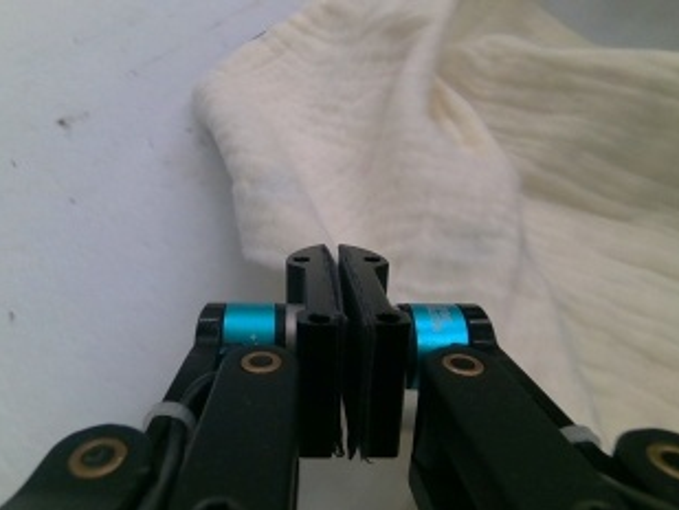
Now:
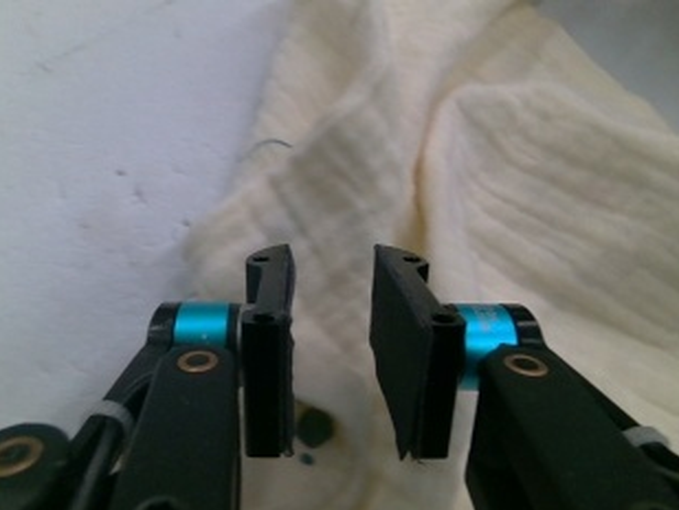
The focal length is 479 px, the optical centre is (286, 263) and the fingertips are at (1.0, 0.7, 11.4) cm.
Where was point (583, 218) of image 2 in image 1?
[534, 124]
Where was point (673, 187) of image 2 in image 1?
[593, 86]
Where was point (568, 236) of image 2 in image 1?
[525, 139]
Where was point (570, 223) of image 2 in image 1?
[525, 129]
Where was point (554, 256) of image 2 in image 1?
[516, 155]
